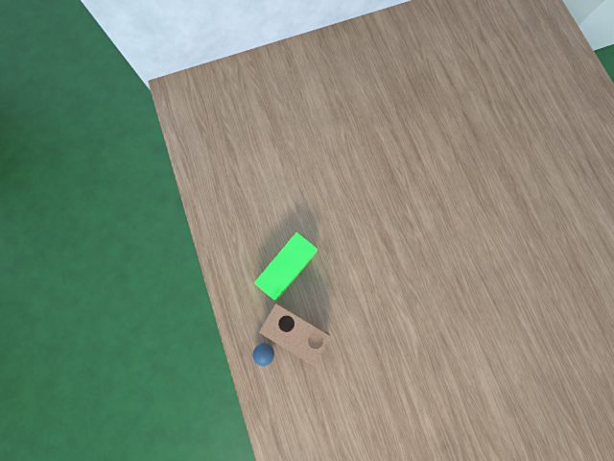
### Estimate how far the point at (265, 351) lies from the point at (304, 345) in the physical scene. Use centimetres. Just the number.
8

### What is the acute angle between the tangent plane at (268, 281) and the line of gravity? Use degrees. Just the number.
90

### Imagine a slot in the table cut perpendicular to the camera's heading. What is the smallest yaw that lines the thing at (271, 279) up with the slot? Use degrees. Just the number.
51

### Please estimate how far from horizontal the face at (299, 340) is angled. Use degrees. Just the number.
0

